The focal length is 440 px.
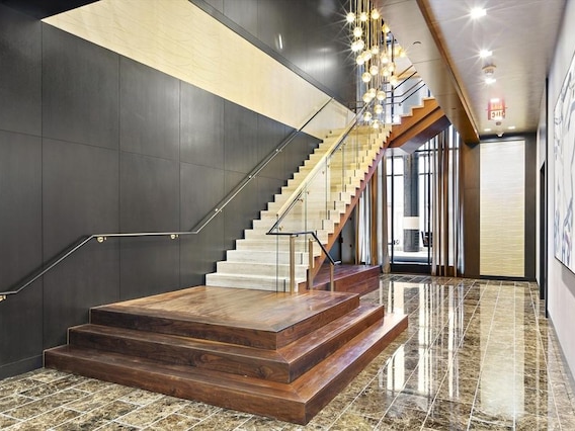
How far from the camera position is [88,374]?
4279 millimetres

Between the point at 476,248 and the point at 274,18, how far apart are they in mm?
7509

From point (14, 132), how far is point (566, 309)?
576 cm

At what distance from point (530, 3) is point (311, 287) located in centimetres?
431

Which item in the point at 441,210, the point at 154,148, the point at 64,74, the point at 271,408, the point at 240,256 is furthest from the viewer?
the point at 441,210

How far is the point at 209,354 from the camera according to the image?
3.95m

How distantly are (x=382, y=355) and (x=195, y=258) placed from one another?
3.14 meters

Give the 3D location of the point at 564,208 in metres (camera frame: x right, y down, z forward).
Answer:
(2.55, -0.06, 3.97)

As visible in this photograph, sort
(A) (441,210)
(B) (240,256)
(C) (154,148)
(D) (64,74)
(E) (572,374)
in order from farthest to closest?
(A) (441,210) → (B) (240,256) → (C) (154,148) → (D) (64,74) → (E) (572,374)

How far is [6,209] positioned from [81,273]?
3.49ft

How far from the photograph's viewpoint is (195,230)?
261 inches

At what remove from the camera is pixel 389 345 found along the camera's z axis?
527cm

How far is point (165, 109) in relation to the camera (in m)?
6.11

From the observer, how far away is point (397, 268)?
12.5m

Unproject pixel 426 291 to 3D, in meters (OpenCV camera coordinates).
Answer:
(2.98, 1.64, 9.33)

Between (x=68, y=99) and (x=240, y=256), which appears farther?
(x=240, y=256)

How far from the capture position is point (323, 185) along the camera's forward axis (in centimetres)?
767

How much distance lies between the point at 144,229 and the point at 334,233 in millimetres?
3301

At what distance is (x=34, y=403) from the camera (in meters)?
3.65

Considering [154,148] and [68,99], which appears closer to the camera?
[68,99]

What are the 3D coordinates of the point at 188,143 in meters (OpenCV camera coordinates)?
(-1.45, -1.06, 6.52)

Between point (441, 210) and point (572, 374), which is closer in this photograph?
point (572, 374)

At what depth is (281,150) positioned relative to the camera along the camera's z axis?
8.89m
